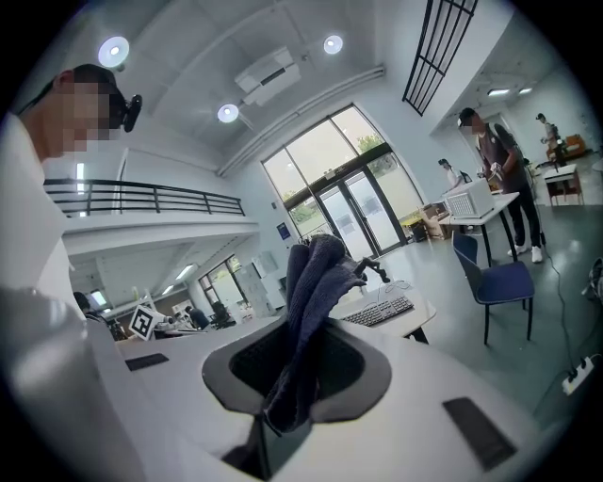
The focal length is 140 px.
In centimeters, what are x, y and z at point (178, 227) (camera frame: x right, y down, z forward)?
(-216.2, -30.8, 203.0)

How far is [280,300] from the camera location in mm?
3858

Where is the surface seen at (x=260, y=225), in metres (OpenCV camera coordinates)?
(-1.261, -0.596, 4.260)

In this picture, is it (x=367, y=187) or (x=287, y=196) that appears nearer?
(x=367, y=187)

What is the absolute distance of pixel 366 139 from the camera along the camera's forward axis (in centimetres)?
336.8

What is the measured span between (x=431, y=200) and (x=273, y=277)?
182.79 inches

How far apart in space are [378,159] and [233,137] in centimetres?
464.0

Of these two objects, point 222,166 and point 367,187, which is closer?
point 367,187

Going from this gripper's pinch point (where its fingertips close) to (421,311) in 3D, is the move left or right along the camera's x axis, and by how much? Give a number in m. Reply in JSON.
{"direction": "right", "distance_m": 0.507}

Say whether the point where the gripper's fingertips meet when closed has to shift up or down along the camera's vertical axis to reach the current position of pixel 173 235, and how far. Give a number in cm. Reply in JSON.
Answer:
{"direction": "up", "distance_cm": 20.4}

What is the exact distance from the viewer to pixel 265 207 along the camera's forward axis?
13.672 ft

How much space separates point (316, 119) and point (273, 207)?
3.13 metres

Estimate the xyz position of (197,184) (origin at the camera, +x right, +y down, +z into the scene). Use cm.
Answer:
(-272.8, -159.7, 306.7)

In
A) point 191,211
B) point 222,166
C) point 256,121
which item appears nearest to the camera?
point 191,211

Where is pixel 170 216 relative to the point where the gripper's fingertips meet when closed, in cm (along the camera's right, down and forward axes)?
(-224.5, -54.7, 178.8)

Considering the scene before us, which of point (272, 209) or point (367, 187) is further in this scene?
point (272, 209)

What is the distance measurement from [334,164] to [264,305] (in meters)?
4.65

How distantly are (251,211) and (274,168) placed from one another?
1572 mm

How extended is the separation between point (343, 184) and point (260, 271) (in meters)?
3.46

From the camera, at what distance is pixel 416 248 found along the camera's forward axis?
282.8 cm

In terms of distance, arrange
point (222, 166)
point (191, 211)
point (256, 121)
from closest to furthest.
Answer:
point (191, 211), point (256, 121), point (222, 166)

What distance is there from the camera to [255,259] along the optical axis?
4.01 meters

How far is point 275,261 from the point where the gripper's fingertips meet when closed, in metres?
4.20

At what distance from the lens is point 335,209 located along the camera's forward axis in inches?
153.26

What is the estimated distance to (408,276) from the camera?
208.7cm

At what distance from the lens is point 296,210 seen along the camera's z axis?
13.665ft

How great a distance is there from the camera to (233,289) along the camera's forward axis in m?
5.03
